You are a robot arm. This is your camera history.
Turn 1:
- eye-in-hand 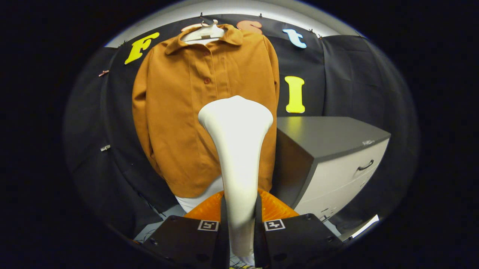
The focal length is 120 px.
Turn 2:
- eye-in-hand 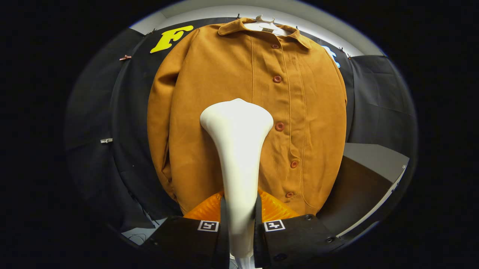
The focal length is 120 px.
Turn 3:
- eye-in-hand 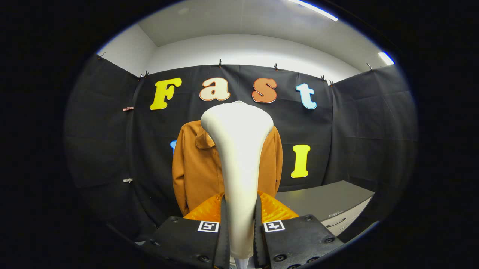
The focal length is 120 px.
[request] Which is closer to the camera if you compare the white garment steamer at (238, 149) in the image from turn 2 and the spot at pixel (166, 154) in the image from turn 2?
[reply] the white garment steamer at (238, 149) in the image from turn 2
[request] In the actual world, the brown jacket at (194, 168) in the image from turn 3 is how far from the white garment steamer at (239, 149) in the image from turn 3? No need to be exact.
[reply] I'd say 359 millimeters.
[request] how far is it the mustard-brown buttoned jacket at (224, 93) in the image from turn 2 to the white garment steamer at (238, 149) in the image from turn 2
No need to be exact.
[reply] My estimate is 113 millimeters.
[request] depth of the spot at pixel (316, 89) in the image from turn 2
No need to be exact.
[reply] Around 191 millimeters.
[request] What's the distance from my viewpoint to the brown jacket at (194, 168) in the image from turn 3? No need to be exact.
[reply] The depth is 411 millimeters.
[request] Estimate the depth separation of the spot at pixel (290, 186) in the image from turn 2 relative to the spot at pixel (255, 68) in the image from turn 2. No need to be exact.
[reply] The spot at pixel (290, 186) in the image from turn 2 is farther by 33 millimeters.
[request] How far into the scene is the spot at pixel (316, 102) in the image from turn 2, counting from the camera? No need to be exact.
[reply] The camera is 194 millimeters from the spot at pixel (316, 102) in the image from turn 2.
